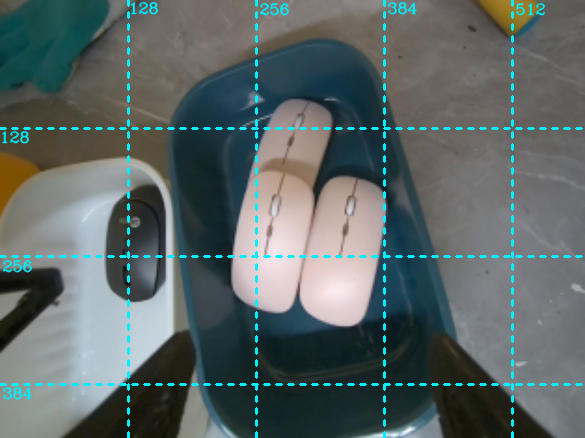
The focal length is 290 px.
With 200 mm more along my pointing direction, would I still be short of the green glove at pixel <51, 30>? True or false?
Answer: true
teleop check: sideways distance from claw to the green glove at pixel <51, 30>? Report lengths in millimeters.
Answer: 282 left
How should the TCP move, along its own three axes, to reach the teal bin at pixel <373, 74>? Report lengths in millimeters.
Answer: 47 right, 63 up, 145 forward
